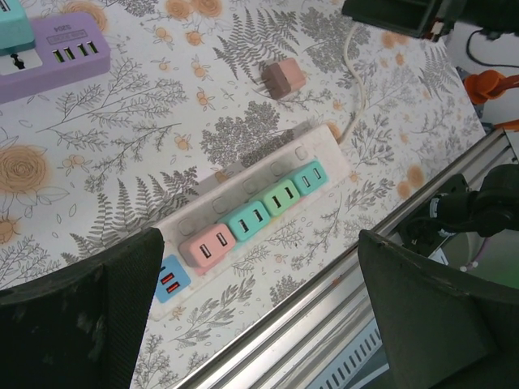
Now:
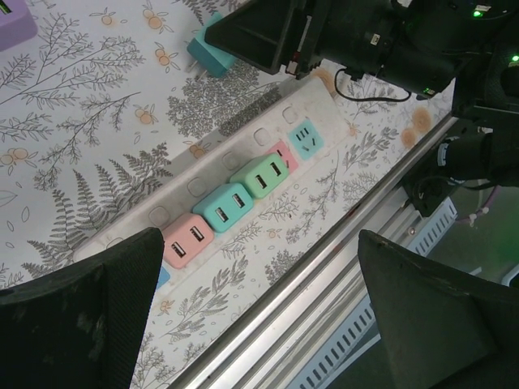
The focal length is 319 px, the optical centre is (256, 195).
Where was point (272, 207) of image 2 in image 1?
[281, 234]
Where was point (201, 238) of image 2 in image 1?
[224, 244]
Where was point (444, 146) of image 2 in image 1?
[436, 200]
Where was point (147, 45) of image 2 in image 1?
[191, 88]
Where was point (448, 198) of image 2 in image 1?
[440, 249]
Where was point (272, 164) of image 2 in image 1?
[286, 188]
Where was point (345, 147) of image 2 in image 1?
[348, 190]
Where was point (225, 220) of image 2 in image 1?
[246, 230]
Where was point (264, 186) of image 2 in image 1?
[279, 206]
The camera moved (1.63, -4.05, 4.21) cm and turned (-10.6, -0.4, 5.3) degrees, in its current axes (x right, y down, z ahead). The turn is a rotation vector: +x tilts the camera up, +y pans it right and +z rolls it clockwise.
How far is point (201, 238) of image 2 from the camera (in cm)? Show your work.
Same point in image 1: (224, 244)
Lens distortion: small
With the camera's turn undone = (224, 244) rotated by (10.6, 0.4, -5.3) degrees = (229, 187)
Shift in y = 187 - 238 = -51 px
Pixels from centre = 187 - 195 = -8 px
Depth = (focal length * move down - pixels from centre * move ahead) / shift = (319 * (-4.05) - (-8) * 4.21) / (-51) = (-1291.95 - (-33.68)) / (-51) = -1258.27 / (-51) = 24.7 cm
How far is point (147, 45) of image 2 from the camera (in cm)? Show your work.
Same point in image 1: (191, 88)
Lens distortion: small
With the camera's turn undone = (191, 88) rotated by (10.6, 0.4, -5.3) degrees = (175, 25)
Shift in x = 175 - 147 = 28 px
Pixels from centre = 175 - 256 = -81 px
Depth = (focal length * move right - pixels from centre * move ahead) / shift = (319 * 1.63 - (-81) * 4.21) / 28 = (519.97 - (-341.01)) / 28 = 860.98 / 28 = 30.7 cm
